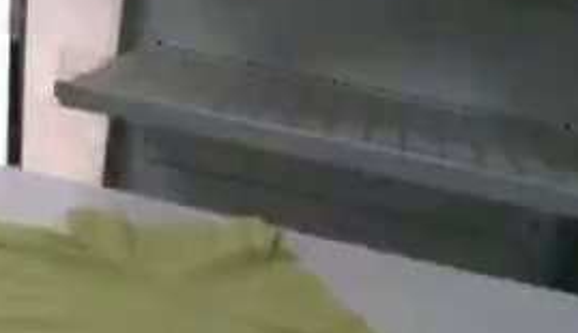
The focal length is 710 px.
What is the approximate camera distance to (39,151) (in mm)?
1515

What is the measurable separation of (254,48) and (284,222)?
0.344 metres

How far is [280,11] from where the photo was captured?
1.392 meters

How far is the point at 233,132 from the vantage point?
1069 mm

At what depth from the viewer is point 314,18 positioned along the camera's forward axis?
4.543 ft

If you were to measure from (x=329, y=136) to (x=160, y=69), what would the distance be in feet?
1.201

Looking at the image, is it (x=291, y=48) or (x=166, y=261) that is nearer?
(x=166, y=261)

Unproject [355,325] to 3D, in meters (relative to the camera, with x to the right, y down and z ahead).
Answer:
(0.038, 0.091, 0.404)

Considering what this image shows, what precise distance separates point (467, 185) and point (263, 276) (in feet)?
2.126

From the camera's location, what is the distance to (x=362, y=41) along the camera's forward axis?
1.385 metres

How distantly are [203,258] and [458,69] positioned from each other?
101.7 cm

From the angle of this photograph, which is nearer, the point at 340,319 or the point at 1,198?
the point at 340,319

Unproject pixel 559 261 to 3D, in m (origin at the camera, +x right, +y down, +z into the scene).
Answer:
(0.519, 0.184, 1.395)

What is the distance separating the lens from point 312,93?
1283 millimetres

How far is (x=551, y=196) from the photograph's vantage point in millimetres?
1033

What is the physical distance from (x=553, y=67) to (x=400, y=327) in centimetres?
104.8

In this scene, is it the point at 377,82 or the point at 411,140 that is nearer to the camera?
the point at 411,140

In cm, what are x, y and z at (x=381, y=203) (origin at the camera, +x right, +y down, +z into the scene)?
(17.8, 7.5, 141.5)

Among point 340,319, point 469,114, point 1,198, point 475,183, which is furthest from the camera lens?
point 469,114

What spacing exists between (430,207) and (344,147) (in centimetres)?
41.4

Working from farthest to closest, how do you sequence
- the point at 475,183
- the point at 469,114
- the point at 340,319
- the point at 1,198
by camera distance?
the point at 469,114 → the point at 475,183 → the point at 1,198 → the point at 340,319

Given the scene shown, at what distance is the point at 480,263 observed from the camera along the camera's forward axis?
55.87 inches

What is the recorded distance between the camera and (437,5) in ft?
4.428
